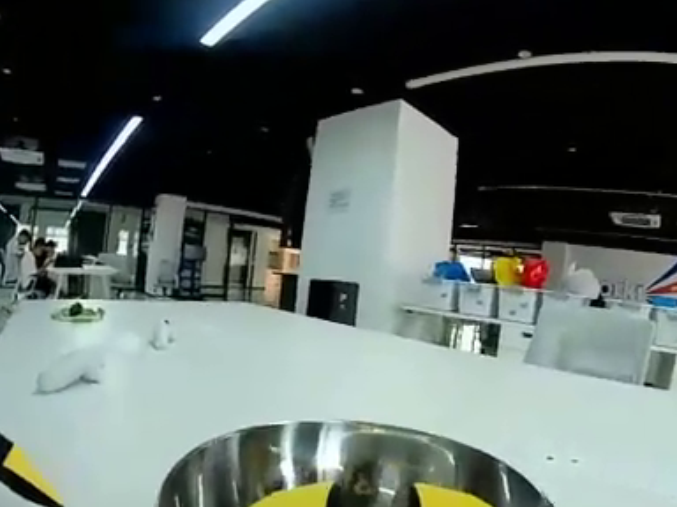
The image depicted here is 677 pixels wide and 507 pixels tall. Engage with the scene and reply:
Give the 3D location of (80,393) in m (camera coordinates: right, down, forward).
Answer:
(-0.388, 0.186, 0.424)

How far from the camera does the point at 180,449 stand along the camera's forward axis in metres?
0.336

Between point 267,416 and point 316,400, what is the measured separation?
10.6 cm

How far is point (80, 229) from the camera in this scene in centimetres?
526.3

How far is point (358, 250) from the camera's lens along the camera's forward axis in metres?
3.024

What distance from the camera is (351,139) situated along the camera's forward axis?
10.909 feet

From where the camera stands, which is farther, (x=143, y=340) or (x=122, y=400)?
(x=143, y=340)

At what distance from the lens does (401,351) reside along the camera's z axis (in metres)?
1.025

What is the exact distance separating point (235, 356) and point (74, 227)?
20.353ft

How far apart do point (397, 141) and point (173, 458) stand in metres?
2.950

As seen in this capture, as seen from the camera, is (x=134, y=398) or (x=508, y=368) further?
(x=508, y=368)

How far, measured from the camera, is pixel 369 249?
295.8 centimetres

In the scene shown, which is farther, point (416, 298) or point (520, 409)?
point (416, 298)

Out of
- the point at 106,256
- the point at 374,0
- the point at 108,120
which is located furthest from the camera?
the point at 106,256

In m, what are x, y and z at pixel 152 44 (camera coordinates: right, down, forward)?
(-1.619, -1.853, 2.562)

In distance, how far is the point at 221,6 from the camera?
7.191 feet

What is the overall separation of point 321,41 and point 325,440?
3.011 metres

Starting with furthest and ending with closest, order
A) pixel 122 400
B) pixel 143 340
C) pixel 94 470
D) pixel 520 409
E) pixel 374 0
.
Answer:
pixel 374 0
pixel 143 340
pixel 520 409
pixel 122 400
pixel 94 470

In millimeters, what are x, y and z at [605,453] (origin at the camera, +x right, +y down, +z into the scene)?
(359, 259, 352)

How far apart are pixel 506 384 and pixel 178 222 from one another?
592.9 centimetres

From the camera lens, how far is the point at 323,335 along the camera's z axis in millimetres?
1177

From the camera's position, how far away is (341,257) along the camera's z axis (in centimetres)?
314.5

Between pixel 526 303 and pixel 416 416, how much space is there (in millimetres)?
1932
